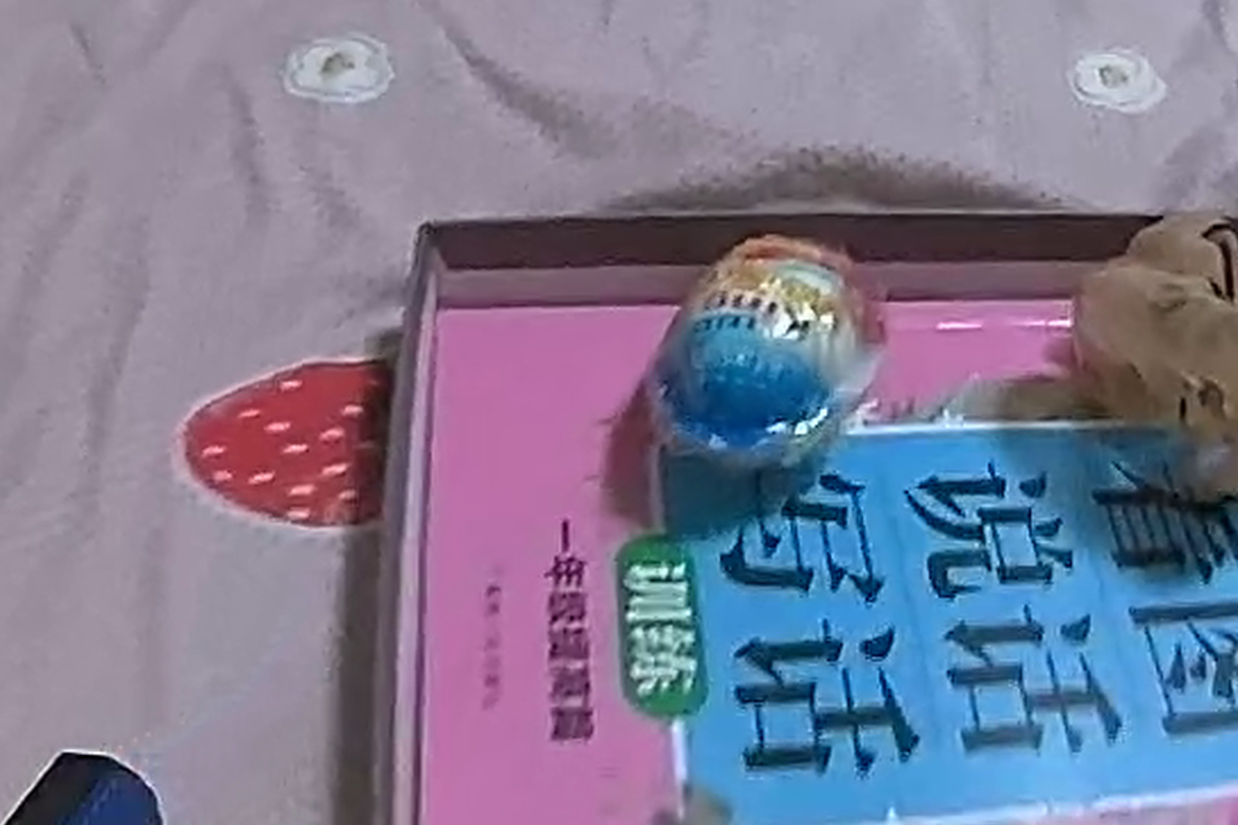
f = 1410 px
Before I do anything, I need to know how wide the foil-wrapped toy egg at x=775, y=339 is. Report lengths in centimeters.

5.0

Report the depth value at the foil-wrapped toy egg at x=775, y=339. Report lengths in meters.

0.334

